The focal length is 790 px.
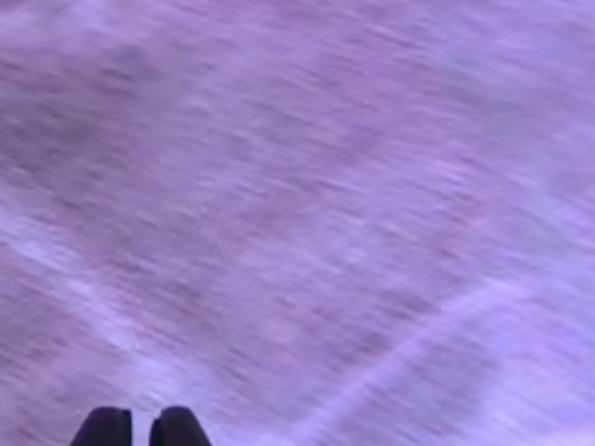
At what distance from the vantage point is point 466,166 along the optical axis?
0.219 meters

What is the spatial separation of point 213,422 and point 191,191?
0.218 feet

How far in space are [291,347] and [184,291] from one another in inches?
1.42

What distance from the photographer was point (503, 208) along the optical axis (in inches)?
9.11

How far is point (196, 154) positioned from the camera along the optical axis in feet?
0.589

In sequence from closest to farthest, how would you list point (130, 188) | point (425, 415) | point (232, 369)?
1. point (130, 188)
2. point (232, 369)
3. point (425, 415)

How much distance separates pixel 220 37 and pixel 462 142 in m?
0.075

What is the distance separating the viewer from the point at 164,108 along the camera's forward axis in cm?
17.1

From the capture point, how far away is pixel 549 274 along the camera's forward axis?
9.88 inches

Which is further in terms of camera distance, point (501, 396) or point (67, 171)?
point (501, 396)

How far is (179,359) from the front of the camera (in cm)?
19.9

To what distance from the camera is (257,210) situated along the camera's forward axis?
19.4 cm

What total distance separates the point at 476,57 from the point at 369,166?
3.8 centimetres

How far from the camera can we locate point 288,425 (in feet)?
0.729

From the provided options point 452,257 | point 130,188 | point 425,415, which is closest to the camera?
point 130,188

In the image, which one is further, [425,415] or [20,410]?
[425,415]

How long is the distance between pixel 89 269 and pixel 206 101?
0.047 m

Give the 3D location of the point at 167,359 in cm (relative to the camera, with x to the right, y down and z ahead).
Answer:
(-3.3, 3.4, 19.7)

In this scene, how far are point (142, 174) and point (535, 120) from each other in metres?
0.109

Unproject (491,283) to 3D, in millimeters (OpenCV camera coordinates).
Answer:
(53, 17, 242)

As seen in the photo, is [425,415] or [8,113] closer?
[8,113]

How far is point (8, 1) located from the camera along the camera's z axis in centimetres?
14.6

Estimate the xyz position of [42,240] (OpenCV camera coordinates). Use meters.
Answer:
(-0.056, 0.004, 0.169)
